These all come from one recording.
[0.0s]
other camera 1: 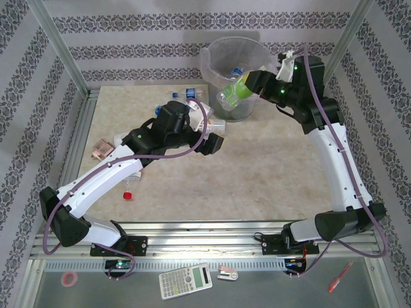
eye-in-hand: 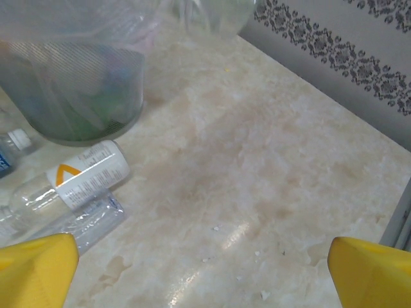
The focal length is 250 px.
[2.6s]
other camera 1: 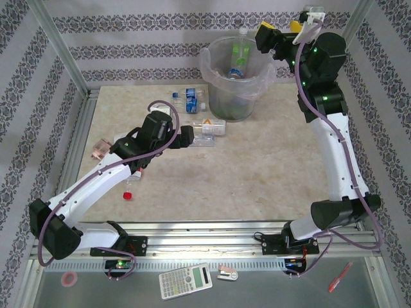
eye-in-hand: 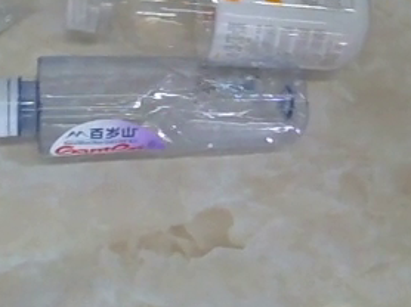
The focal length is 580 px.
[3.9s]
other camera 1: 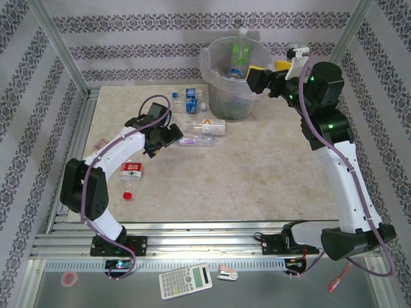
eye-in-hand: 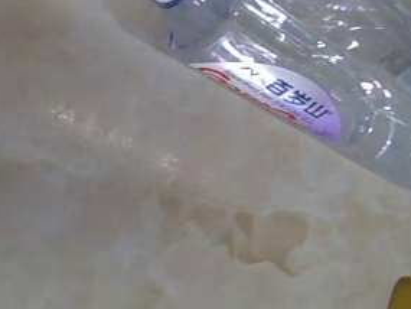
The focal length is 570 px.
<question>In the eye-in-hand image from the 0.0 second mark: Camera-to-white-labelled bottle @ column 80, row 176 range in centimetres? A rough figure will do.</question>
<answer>34 cm</answer>
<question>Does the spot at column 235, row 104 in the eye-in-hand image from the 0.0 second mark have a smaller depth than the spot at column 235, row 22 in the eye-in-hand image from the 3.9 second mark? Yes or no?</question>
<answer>no</answer>
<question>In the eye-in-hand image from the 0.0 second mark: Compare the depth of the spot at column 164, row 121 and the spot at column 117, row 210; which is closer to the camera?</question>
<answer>the spot at column 117, row 210</answer>
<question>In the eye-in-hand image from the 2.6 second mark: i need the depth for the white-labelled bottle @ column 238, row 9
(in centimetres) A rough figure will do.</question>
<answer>33 cm</answer>
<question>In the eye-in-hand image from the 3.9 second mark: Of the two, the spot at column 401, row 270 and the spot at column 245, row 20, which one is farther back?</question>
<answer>the spot at column 401, row 270</answer>
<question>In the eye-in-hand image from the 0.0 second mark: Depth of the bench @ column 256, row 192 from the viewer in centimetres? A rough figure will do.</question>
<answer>44 cm</answer>
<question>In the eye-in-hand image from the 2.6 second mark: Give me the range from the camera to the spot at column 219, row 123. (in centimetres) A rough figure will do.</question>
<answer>33 cm</answer>
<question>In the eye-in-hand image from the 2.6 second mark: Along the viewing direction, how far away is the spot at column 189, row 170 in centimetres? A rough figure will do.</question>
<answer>36 cm</answer>
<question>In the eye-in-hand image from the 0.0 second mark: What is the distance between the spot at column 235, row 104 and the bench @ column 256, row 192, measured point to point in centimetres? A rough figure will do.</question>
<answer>21 cm</answer>
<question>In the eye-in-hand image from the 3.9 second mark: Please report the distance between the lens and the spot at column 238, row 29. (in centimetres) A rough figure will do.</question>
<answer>17 cm</answer>
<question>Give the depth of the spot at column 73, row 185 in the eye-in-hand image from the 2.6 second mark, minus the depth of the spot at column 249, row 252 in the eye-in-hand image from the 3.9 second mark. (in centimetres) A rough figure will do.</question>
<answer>9 cm</answer>
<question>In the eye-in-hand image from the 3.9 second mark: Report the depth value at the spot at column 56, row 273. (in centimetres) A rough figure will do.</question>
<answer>21 cm</answer>
